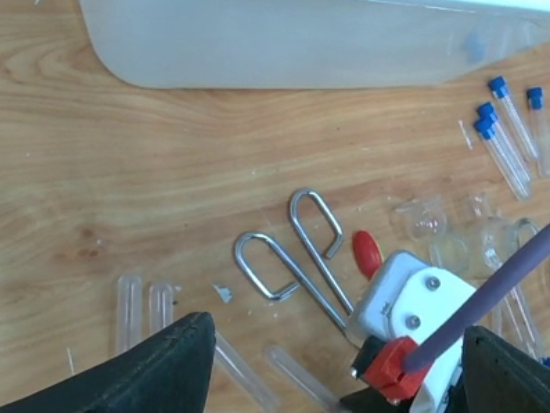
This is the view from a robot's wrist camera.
Operator: Is the white bin at (189, 6) neither left of the centre nor in the exact middle of the photo?
(A) yes
(B) no
Robot: (B) no
Operator: In the camera's view, which way, right or left, should the blue lid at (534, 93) be pushed to move it away from the gripper?
(A) right
(B) left
Robot: (A) right
